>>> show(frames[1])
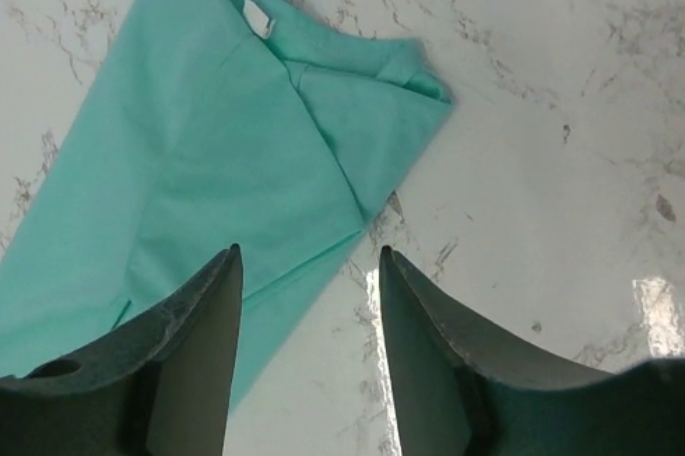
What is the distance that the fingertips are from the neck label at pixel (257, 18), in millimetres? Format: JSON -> {"result_mm": 214}
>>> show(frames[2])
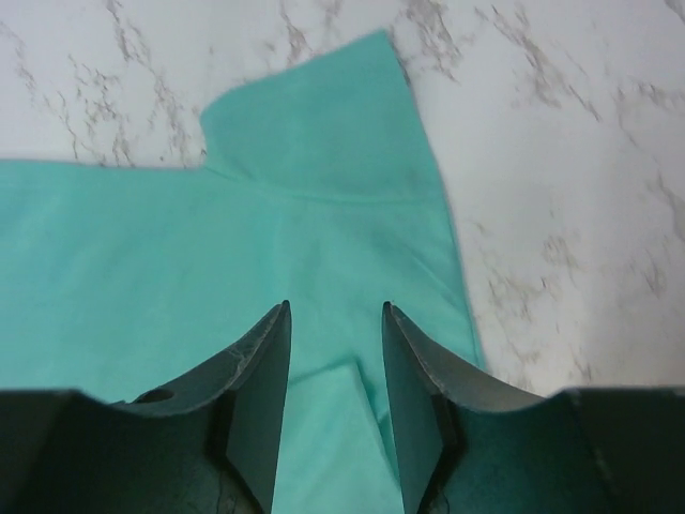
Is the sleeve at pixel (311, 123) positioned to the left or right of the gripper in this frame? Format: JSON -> {"result": "left"}
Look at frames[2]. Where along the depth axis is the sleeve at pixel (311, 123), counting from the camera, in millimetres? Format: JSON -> {"result_mm": 321}
